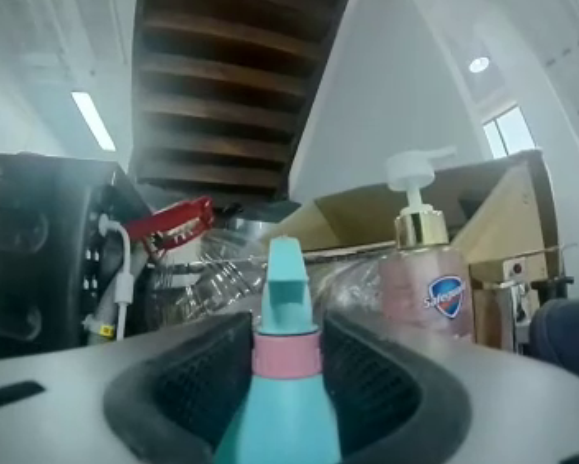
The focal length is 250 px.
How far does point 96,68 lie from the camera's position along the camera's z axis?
4.753 ft

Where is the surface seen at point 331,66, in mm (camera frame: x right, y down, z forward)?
(289, -1107, 1435)

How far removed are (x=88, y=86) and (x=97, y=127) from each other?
583mm

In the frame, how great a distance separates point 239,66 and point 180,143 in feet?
2.28

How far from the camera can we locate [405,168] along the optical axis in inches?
6.70

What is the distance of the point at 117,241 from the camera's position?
0.27 meters

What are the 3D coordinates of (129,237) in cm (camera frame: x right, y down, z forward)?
(-19.6, 1.2, 27.5)

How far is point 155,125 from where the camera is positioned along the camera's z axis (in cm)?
156.2

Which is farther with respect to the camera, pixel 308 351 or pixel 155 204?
pixel 155 204

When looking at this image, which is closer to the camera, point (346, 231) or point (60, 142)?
point (346, 231)

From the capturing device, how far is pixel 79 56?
129.1 cm

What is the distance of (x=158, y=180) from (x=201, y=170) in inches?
13.71

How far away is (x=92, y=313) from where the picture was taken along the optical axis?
0.23 metres

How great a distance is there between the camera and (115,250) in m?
0.27

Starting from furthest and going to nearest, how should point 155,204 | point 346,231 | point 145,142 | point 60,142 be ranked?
point 60,142
point 145,142
point 155,204
point 346,231

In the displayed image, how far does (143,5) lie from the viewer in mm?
908

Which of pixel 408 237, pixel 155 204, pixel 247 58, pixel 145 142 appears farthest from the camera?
pixel 145 142

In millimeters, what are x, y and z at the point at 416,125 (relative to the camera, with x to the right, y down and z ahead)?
(547, -438, 923)

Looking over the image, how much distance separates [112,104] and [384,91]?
2.42m

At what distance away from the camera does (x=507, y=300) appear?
0.18 metres

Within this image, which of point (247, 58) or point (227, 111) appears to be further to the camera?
point (227, 111)

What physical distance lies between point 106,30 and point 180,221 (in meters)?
1.97

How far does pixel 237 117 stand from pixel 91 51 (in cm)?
132.1
